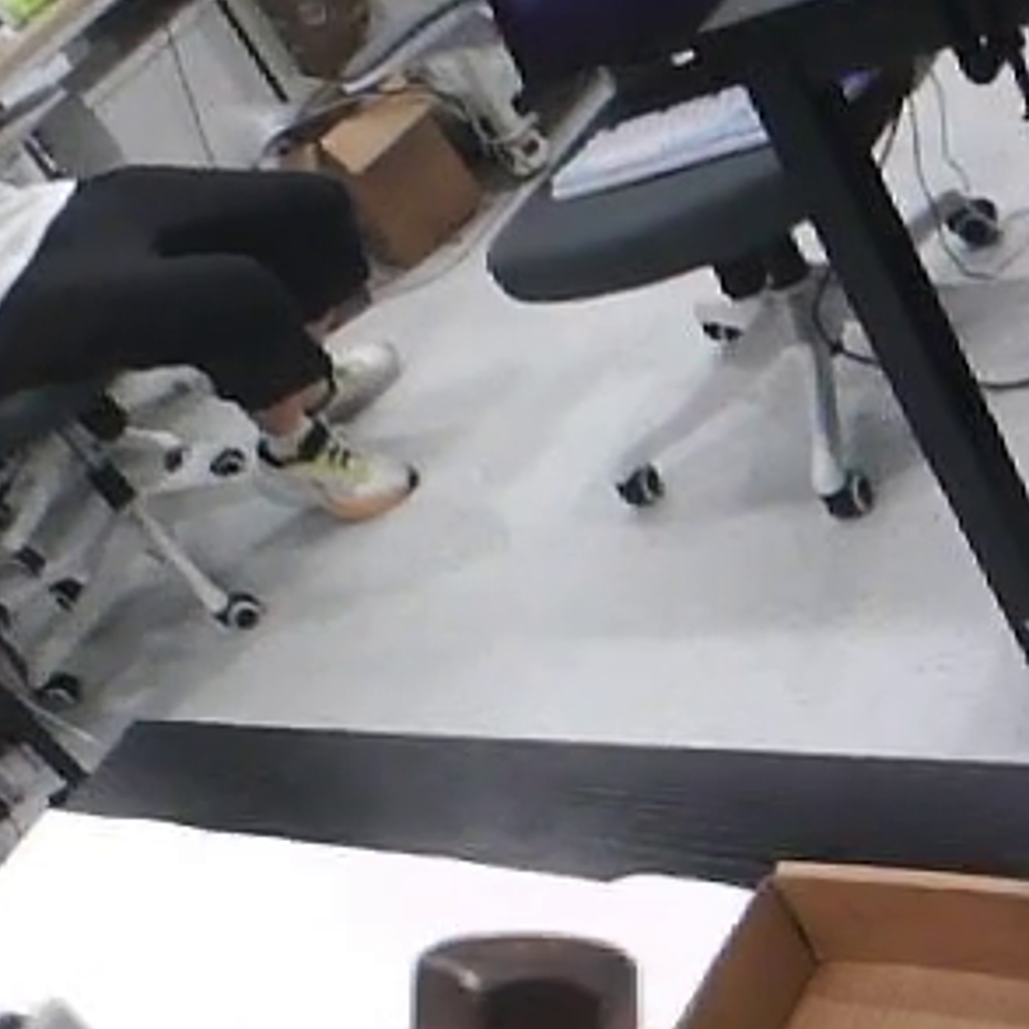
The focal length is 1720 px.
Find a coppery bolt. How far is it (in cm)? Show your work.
Pixel: (495, 995)
Edges: (418, 1002), (635, 1002)
Size in the image = 635 - 418 = 217 px
Real size ≈ 1.4 cm
Depth = focal length * real size / size in the image = 1720 * 1.4 / 217 = 11.1 cm
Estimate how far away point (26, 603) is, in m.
3.163
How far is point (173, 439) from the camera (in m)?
3.276
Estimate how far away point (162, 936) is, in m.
0.804
